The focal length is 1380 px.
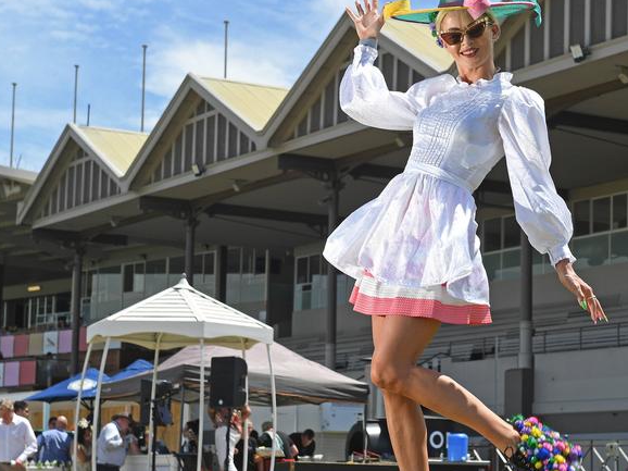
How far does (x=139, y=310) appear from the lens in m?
15.6

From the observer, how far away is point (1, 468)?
695 inches

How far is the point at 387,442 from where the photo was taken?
63.3ft

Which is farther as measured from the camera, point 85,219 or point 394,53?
point 85,219

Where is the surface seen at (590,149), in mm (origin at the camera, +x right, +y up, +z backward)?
(6424, 1994, -31996)

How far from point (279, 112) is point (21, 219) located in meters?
14.3

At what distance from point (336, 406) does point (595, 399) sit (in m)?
6.80

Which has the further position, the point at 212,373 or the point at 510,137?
the point at 212,373

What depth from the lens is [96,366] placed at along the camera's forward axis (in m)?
44.8

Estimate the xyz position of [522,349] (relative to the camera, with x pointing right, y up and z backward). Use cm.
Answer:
(471, -258, -3117)

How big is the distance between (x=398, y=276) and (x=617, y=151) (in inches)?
1110

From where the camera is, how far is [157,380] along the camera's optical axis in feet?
62.0

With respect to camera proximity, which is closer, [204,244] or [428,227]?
[428,227]

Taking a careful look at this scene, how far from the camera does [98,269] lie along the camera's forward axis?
182 feet

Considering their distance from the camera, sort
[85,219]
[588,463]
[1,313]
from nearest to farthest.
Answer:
[588,463], [85,219], [1,313]

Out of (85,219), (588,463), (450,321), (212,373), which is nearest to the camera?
(450,321)

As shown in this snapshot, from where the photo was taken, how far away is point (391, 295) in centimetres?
513

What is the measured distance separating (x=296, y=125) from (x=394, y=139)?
10.4ft

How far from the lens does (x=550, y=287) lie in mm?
37290

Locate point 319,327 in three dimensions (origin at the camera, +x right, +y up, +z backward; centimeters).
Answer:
(19, -301, -4489)

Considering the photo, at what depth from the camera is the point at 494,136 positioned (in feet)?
17.8

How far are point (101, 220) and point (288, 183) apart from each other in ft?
26.8

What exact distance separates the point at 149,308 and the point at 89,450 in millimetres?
5051
